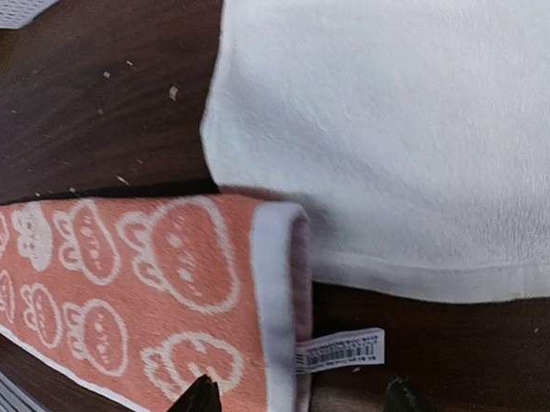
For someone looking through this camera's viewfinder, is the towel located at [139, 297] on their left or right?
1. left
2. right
1.
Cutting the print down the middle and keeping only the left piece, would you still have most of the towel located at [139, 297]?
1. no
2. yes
2.
